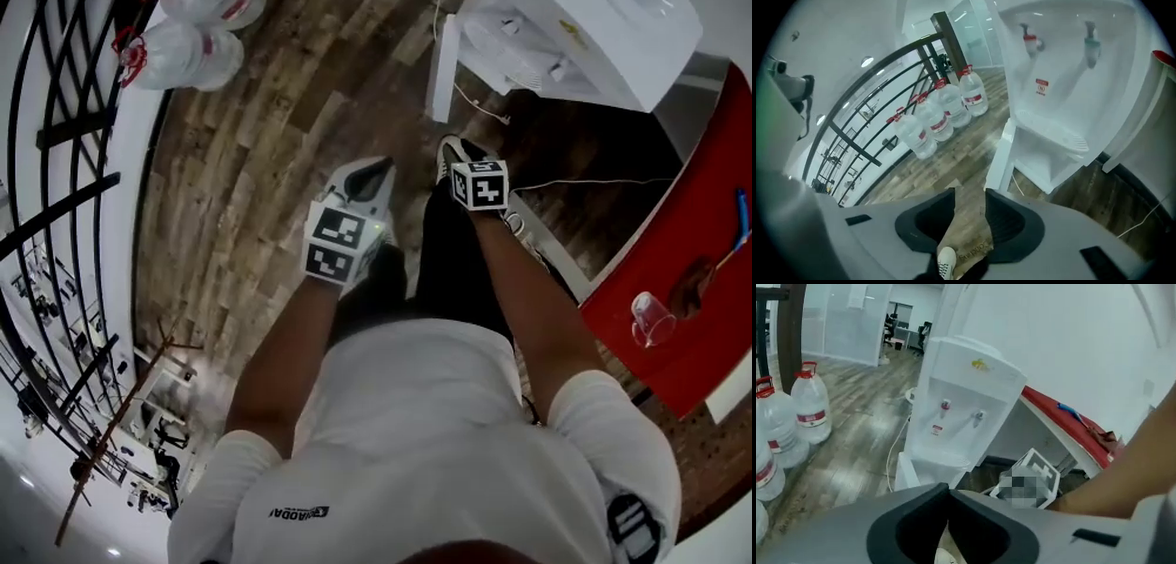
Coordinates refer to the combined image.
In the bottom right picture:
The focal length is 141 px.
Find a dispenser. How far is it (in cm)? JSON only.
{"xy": [960, 407], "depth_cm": 42.2}
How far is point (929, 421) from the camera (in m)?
0.46
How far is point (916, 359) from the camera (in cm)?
383.7
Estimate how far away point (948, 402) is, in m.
0.40
